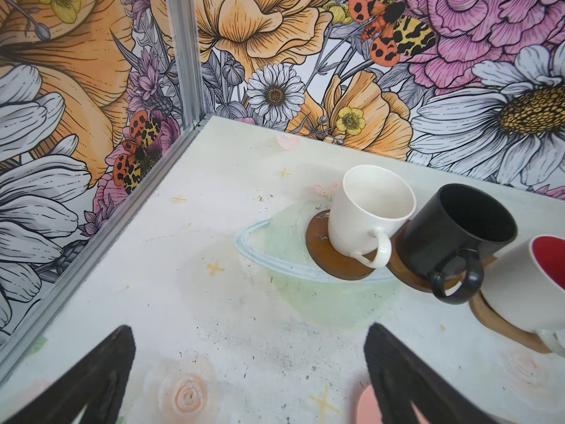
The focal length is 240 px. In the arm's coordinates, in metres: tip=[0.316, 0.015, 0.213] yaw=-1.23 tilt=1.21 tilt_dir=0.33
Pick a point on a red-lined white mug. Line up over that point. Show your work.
Red-lined white mug: pixel (526, 299)
Spot straight below the gripper: (239, 400)
Error right in the picture ≈ 0.317 m
Error up in the picture ≈ 0.078 m
Picture right, in the arm's axes = (cos(yaw), sin(yaw)) = (cos(-1.23), sin(-1.23)) = (0.334, -0.942)
Picture up, in the arm's axes = (-sin(yaw), cos(yaw)) = (0.942, 0.334)
Move = error right × picture right + error up × picture up = 0.317 × (0.334, -0.942) + 0.078 × (0.942, 0.334) = (0.179, -0.273) m
Goal = tip + move = (0.316, 0.015) + (0.179, -0.273) = (0.495, -0.258) m
Distance to move = √(0.179² + (-0.273)²) = 0.326 m
Lined up already (within 0.02 m)? 0.326 ≥ 0.02, so no
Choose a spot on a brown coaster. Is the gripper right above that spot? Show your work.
Brown coaster: pixel (343, 267)
Spot straight below the gripper: (239, 400)
Error right in the picture ≈ 0.138 m
Error up in the picture ≈ 0.136 m
Picture right, in the arm's axes = (cos(yaw), sin(yaw)) = (cos(-1.23), sin(-1.23)) = (0.334, -0.942)
Picture up, in the arm's axes = (-sin(yaw), cos(yaw)) = (0.942, 0.334)
Move = error right × picture right + error up × picture up = 0.138 × (0.334, -0.942) + 0.136 × (0.942, 0.334) = (0.174, -0.085) m
Goal = tip + move = (0.316, 0.015) + (0.174, -0.085) = (0.490, -0.070) m
Distance to move = √(0.174² + (-0.085)²) = 0.194 m
Lined up (within 0.02 m)? 0.194 ≥ 0.02, so no
